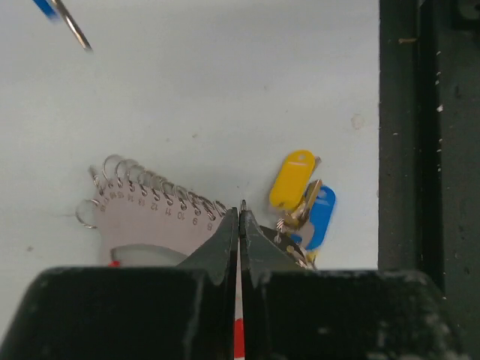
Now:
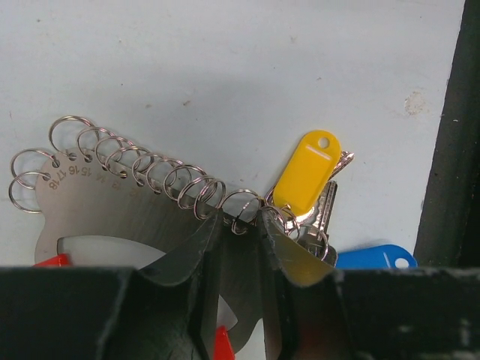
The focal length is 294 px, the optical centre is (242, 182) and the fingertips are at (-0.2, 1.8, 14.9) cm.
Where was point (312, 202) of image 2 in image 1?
[299, 197]
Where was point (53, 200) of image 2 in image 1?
[104, 220]
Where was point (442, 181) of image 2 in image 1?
[395, 180]
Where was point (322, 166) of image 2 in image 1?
[302, 172]
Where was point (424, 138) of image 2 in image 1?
[368, 144]
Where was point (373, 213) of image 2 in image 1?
[341, 203]
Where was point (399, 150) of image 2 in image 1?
[352, 154]
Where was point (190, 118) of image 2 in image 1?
[198, 146]
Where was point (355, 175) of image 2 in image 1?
[325, 175]
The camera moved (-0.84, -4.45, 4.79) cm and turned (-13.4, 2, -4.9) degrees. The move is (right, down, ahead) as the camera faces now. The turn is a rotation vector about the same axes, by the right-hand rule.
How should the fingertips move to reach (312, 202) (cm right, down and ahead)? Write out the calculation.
Match in image 1: (299, 197)
Lens distortion: small
Without the rotation = (299, 197) rotated by (13.4, -2, 4.9) degrees = (291, 132)
Shift in y = 132 - 202 = -70 px
Pixels from centre = 132 - 182 = -50 px
Depth = (focal length * move down - pixels from centre * move ahead) / shift = (294 * (-4.45) - (-50) * 4.79) / (-70) = (-1308.3 - (-239.5)) / (-70) = -1068.8 / (-70) = 15.3 cm
Right of the camera = (x - centre x) * depth / focal length = (312 - 242) * 15.3 / 294 = 3.6 cm
Down from the camera = (y - centre y) * depth / focal length = (202 - 182) * 15.3 / 294 = 1.0 cm
Offset = (right, down, depth) - fingertips = (3.6, 1.0, 15.3) - (-0.2, 1.8, 14.9) = (3.8, -0.8, 0.4) cm
Is that point where the fingertips would close? maybe
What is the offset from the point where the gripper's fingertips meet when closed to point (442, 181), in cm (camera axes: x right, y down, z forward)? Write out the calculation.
Match in image 1: (395, 180)
Lens distortion: small
Without the rotation = (395, 180) rotated by (13.4, -2, 4.9) degrees = (388, 124)
Shift in y = 124 - 181 = -57 px
Pixels from centre = 124 - 182 = -58 px
Depth = (focal length * move down - pixels from centre * move ahead) / shift = (294 * (-4.45) - (-58) * 4.79) / (-57) = (-1308.3 - (-277.82)) / (-57) = -1030.48 / (-57) = 18.1 cm
Right of the camera ≈ 12.5 cm
Down from the camera ≈ 0.0 cm
Offset = (right, down, depth) - fingertips = (12.5, 0.0, 18.1) - (-0.2, 1.8, 14.9) = (12.7, -1.8, 3.2) cm
Is that point where the fingertips would close? no
